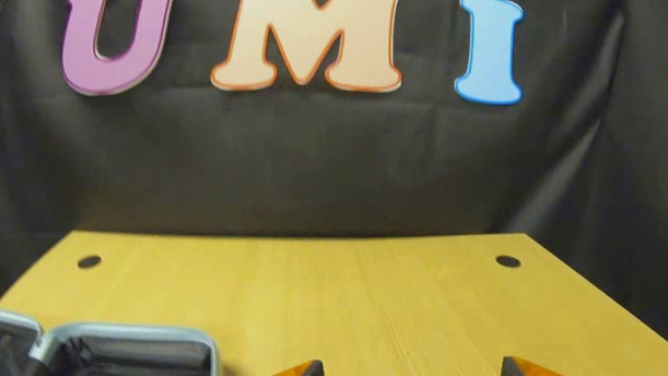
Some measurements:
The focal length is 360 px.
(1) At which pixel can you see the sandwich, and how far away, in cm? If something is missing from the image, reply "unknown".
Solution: unknown
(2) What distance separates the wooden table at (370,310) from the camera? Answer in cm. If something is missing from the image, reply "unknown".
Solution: 48.0
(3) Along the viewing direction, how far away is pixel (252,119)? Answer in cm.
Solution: 63.3
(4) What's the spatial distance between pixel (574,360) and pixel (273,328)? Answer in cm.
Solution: 41.8
